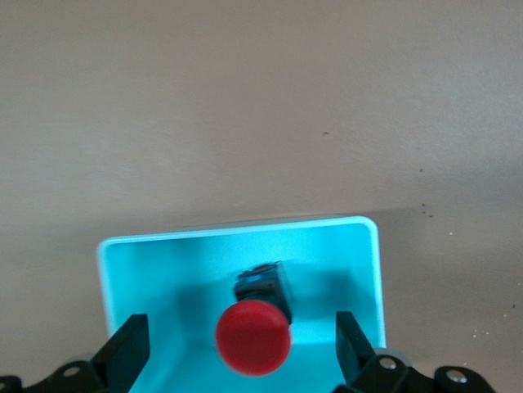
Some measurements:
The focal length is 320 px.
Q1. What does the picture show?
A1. A black two-fingered gripper is over a bright cyan bin holding a black object with a round red top, on a plain greyish-beige surface.

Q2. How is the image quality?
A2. Slightly soft and grainy, with dim lighting.

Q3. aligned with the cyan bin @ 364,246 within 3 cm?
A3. Nope

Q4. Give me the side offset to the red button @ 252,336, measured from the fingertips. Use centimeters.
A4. Right: 0.5 cm

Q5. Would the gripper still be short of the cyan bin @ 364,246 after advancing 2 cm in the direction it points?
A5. Nope

